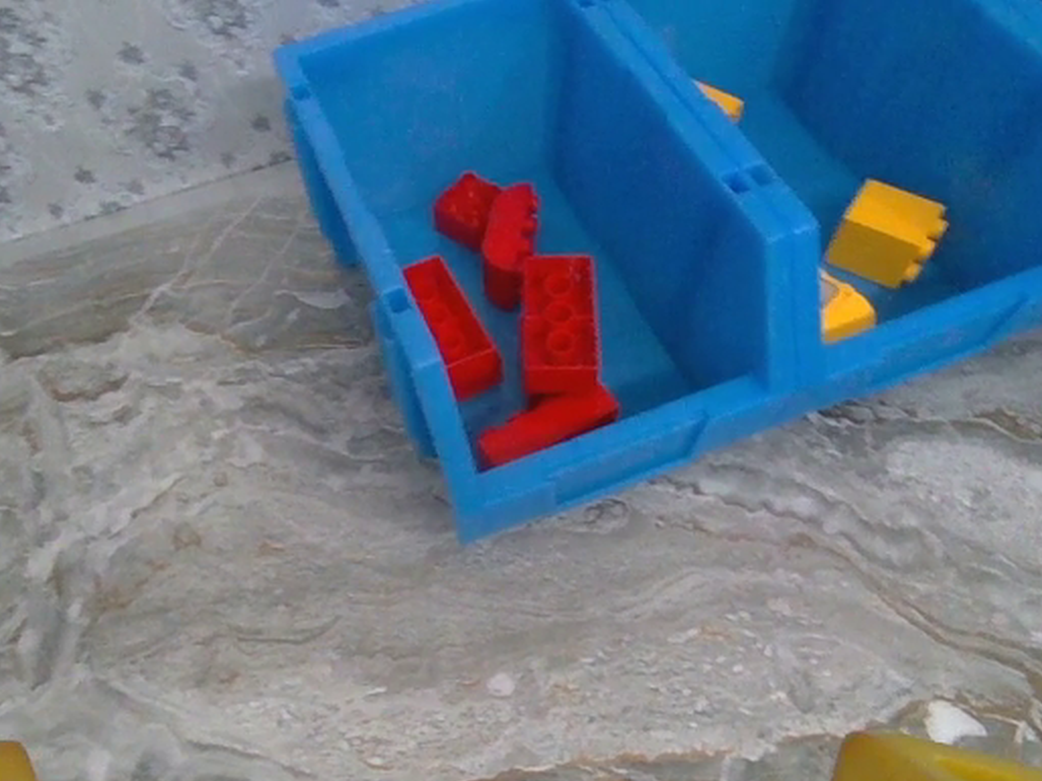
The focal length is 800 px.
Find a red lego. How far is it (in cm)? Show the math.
Position in the image: (473, 362)
Edges: (427, 261), (483, 389)
Span in pixels = √((483 - 427)² + (389 - 261)²) = 140 px
Physical span ≈ 6.8 cm
Distance = focal length · physical span / span in pixels = 800 · 6.8 / 140 = 38.9 cm
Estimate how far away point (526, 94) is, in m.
0.426
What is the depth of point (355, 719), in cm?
34.1
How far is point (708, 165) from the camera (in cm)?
31.5
